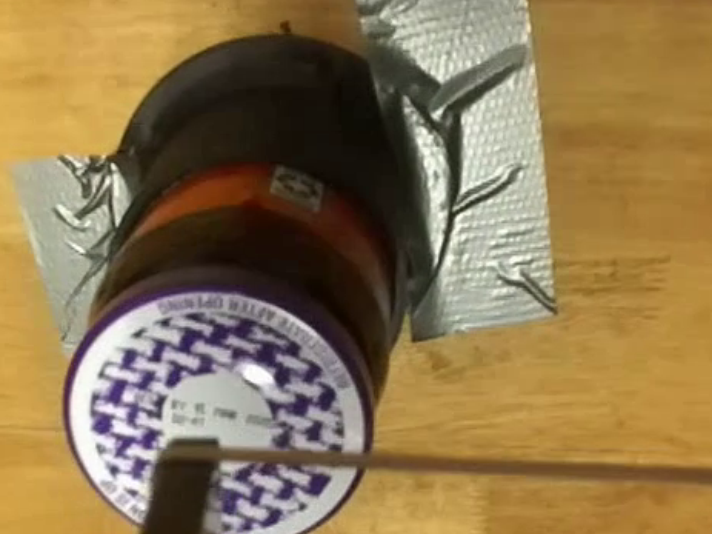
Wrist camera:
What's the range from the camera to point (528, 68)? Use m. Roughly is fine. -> 0.33 m.
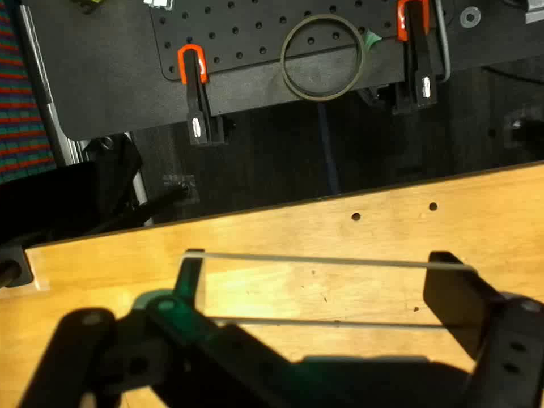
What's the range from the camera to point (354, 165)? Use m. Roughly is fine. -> 1.30 m.
